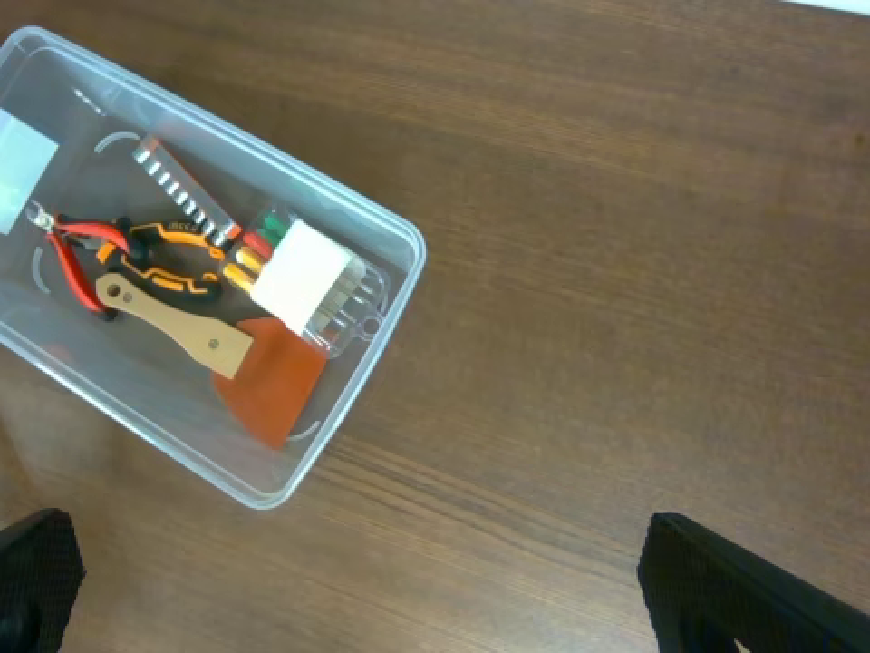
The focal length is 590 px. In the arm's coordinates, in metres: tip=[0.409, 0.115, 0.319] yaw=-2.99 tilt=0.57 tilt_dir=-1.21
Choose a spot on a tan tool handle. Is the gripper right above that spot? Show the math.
Tan tool handle: pixel (211, 341)
Spot straight below the gripper: (415, 432)
Offset right in the picture ~ -0.147 m
Offset up in the picture ~ 0.063 m
Picture right, in the arm's axes = (cos(yaw), sin(yaw)) = (cos(-2.99), sin(-2.99)) = (-0.989, -0.151)
Picture up, in the arm's axes = (-sin(yaw), cos(yaw)) = (0.151, -0.989)
Move = offset right * picture right + offset up * picture up = -0.147 * (-0.989, -0.151) + 0.063 * (0.151, -0.989) = (0.155, -0.040) m
New position = tip + move = (0.409, 0.115) + (0.155, -0.040) = (0.564, 0.075) m
Length of the move = sqrt(0.155**2 + (-0.040)**2) = 0.160 m
Lined up (within 0.02 m)? 0.160 >= 0.02, so no
